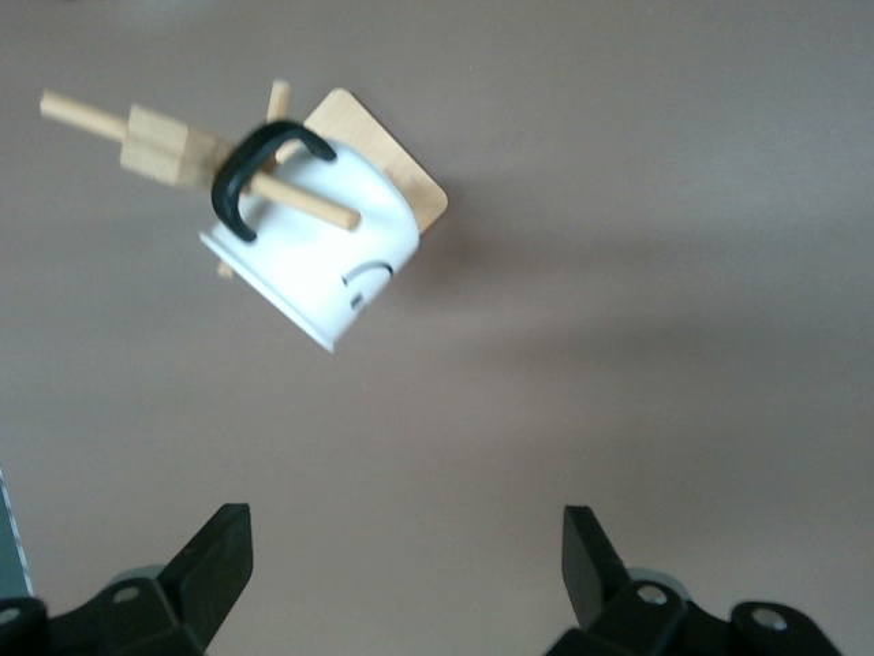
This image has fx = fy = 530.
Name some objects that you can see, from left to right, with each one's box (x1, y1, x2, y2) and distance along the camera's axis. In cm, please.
wooden mug holder: [40, 81, 448, 234], 21.7 cm
white mug: [201, 141, 419, 351], 27.4 cm

